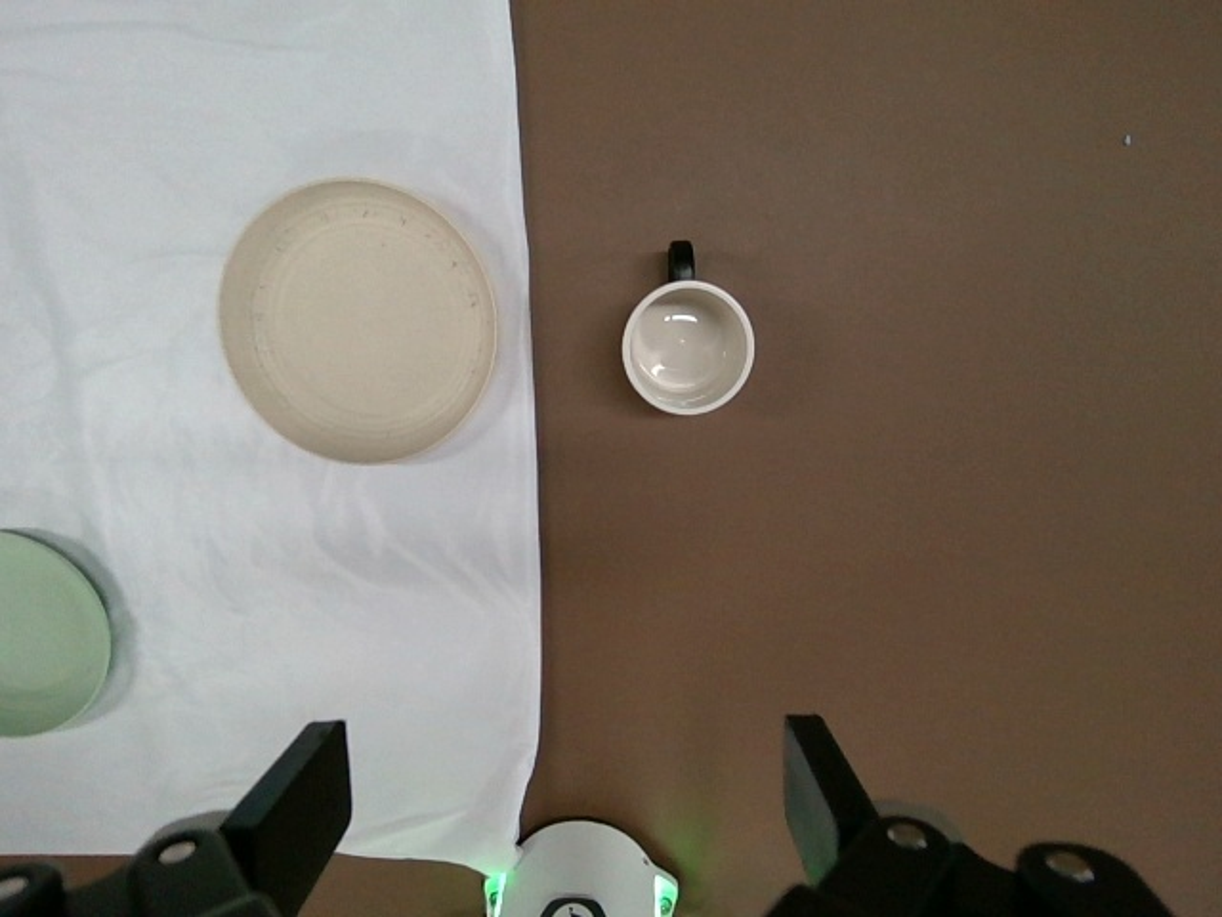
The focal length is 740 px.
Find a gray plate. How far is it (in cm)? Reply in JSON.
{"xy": [358, 318], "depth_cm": 61.0}
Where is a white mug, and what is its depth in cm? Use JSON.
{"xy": [686, 350], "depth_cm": 60.4}
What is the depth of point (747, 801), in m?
0.697
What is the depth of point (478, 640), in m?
0.668
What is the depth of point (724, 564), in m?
0.650
